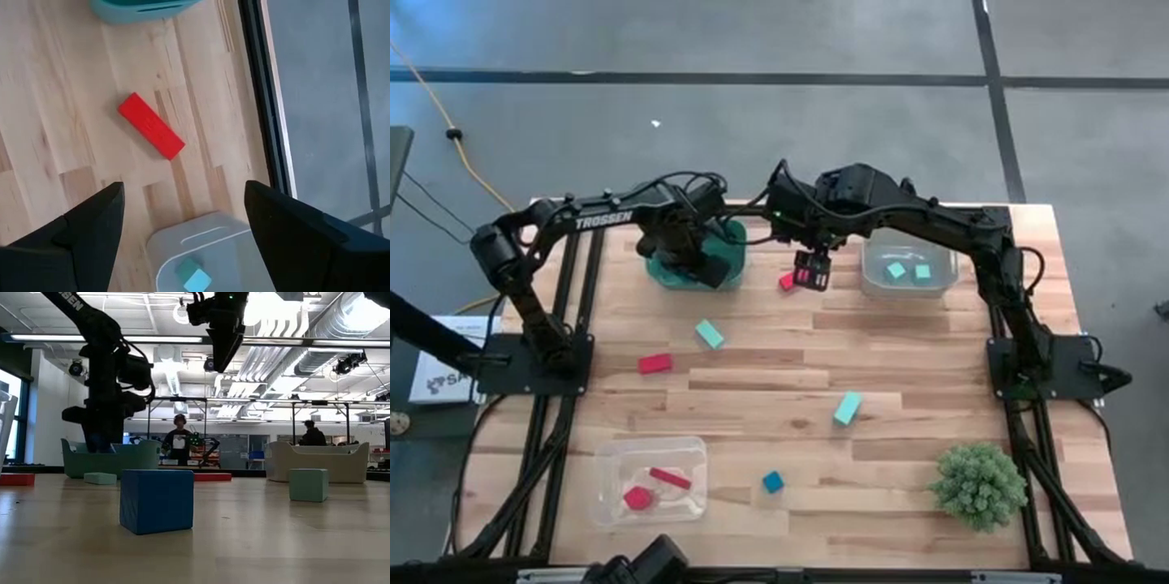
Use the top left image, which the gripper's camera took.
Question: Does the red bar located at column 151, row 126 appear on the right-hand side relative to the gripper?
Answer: Nope.

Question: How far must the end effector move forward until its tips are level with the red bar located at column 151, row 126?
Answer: 210 mm.

